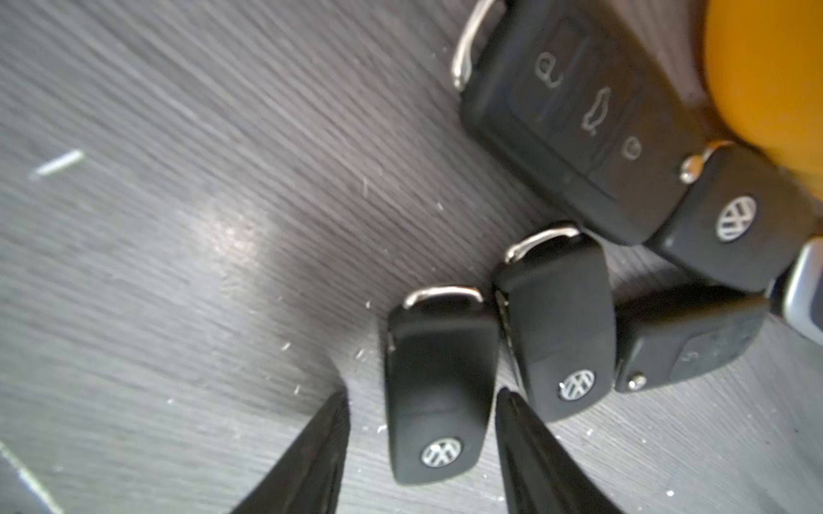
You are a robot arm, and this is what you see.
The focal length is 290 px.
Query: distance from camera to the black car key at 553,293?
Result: Roughly 7.7 cm.
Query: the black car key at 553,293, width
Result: Just about 3.2 cm.
